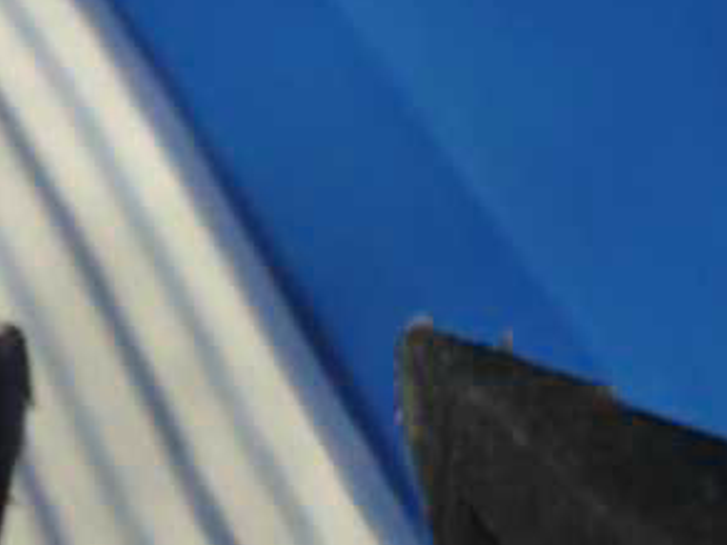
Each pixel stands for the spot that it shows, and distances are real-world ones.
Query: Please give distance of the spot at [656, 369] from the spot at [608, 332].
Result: 1.1 centimetres
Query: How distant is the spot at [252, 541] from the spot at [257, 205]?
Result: 6.5 centimetres
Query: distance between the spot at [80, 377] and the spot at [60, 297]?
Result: 1.7 centimetres
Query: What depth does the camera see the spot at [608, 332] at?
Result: 30.4 centimetres
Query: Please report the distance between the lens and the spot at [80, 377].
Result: 29.9 centimetres
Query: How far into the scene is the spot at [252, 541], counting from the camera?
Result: 28.8 centimetres
